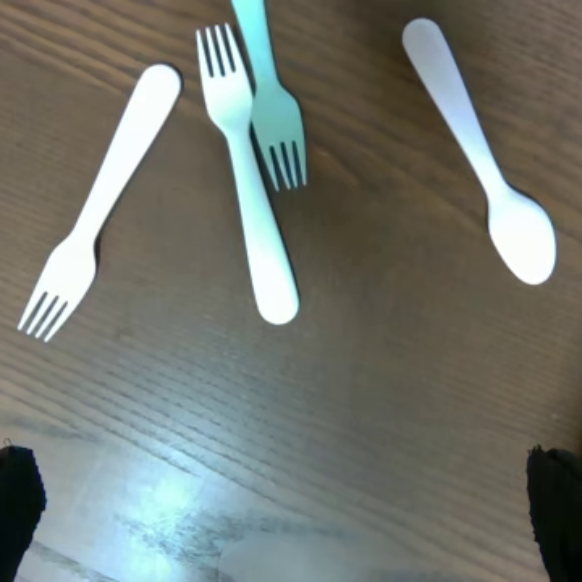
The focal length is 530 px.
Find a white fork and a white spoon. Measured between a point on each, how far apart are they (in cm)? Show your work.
White fork: pixel (65, 282), depth ≈ 28.4 cm
White spoon: pixel (518, 219), depth ≈ 28.6 cm
Difference in the image plane ≈ 24.9 cm
Depth difference = 28.6 − 28.4 = 0.2 cm
Straight-line distance = √(difference in the image plane² + depth difference²) = √(24.9² + 0.2²) = 24.9 cm
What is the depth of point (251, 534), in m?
0.287
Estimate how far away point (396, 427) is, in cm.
28.9
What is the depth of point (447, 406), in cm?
28.9
